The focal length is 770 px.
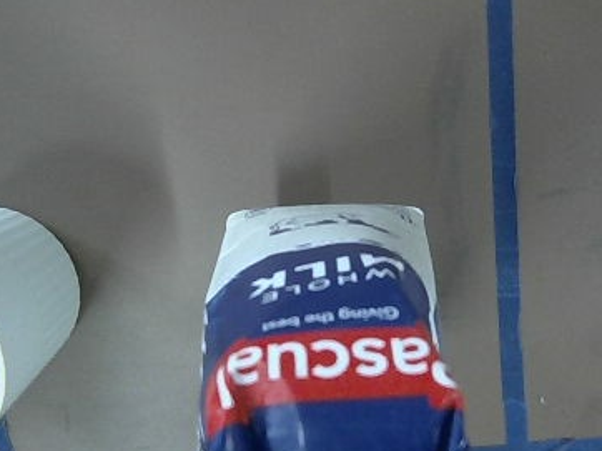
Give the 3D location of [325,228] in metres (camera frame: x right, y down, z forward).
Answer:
(0.006, 0.001, 0.199)

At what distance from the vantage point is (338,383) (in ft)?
0.448

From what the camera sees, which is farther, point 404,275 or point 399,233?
point 399,233

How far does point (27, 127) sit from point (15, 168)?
0.019 meters

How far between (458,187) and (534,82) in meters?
0.051

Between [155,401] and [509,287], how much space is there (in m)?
0.170

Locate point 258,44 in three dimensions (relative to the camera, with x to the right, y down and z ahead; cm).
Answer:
(-1.7, -7.4, 32.3)

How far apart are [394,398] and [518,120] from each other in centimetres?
21.6

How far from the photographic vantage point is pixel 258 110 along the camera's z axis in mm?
328

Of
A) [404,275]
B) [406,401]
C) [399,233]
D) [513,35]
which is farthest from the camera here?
[513,35]

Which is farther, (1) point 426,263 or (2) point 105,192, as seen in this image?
(2) point 105,192

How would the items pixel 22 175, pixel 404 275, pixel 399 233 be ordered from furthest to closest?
pixel 22 175 → pixel 399 233 → pixel 404 275

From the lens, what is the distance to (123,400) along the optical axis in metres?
0.358

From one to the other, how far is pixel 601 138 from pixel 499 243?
0.192 feet

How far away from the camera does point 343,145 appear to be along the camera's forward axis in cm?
33.0

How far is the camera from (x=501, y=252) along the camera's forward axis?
1.101 ft

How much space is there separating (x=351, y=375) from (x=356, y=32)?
211 millimetres

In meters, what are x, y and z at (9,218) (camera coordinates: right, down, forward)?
(-0.124, -0.003, 0.327)

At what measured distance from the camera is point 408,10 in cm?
31.8

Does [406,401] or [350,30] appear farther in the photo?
[350,30]

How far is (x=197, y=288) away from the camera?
0.345m

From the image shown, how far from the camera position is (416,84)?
1.061ft

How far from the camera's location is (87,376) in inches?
14.03
